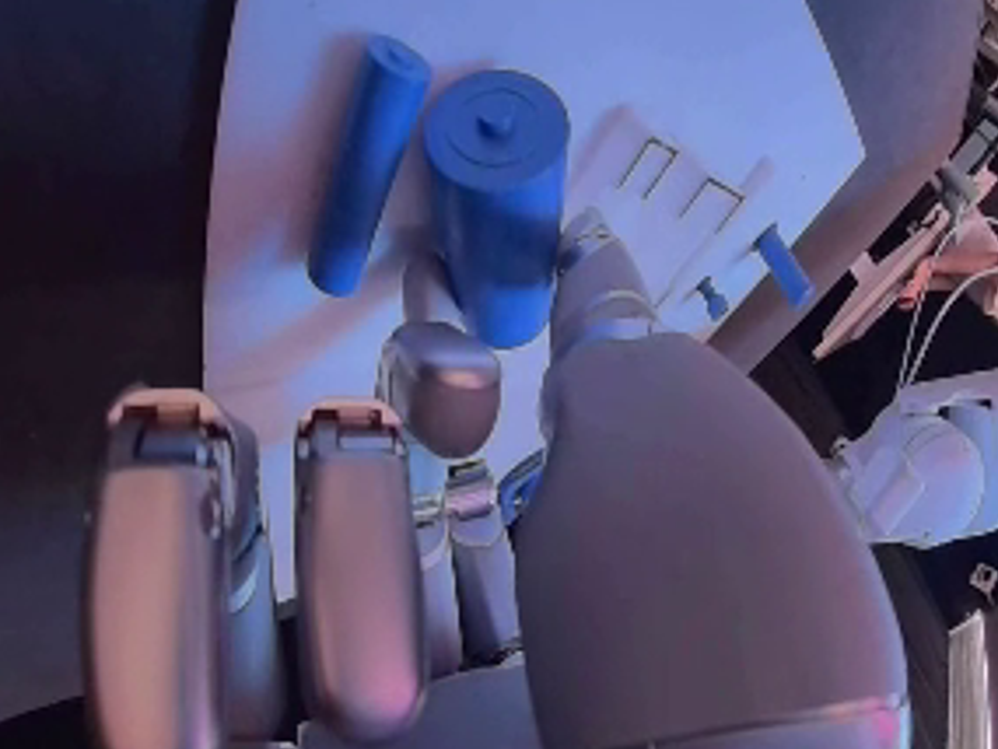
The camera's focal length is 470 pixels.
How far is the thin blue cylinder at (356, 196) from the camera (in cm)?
9.2
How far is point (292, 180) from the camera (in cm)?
9.7
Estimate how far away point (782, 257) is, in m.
0.263
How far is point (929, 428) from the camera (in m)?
0.316
